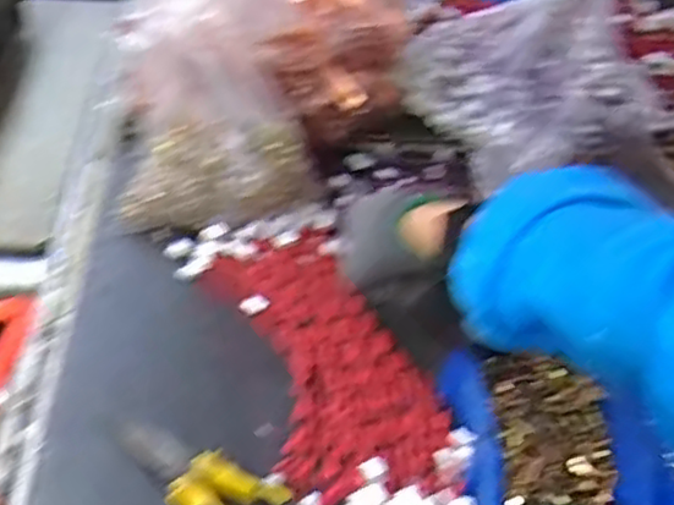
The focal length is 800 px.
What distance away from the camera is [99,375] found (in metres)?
0.630

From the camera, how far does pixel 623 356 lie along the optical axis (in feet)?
1.308

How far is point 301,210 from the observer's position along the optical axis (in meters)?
0.813

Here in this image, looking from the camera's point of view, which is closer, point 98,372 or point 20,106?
point 98,372

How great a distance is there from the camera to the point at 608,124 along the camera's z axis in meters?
0.836

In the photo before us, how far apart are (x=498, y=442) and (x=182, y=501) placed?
0.705 feet

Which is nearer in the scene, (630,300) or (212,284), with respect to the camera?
(630,300)

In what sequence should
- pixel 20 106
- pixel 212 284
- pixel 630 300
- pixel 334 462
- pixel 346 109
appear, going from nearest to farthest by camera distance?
pixel 630 300 < pixel 334 462 < pixel 212 284 < pixel 346 109 < pixel 20 106

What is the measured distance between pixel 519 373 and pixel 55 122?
63.3 centimetres

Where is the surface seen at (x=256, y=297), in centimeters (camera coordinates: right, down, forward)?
(-7.0, 3.9, 68.5)

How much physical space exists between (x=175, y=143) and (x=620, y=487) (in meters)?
0.481

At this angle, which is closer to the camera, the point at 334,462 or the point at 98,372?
the point at 334,462

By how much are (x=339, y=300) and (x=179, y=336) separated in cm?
13.8

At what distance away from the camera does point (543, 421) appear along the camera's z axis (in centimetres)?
57.2

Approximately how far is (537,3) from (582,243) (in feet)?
1.833

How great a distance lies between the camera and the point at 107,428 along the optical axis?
588 millimetres

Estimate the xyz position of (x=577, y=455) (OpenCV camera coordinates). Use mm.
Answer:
(163, 138, 552)

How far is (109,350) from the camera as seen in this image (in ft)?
2.125

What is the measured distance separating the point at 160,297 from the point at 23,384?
13.6 cm

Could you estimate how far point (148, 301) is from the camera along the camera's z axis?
690 mm

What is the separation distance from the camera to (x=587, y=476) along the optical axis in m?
0.552

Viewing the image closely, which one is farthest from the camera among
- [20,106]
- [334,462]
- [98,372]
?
[20,106]

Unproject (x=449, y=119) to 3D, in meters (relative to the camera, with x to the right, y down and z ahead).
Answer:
(0.124, -0.147, 0.894)
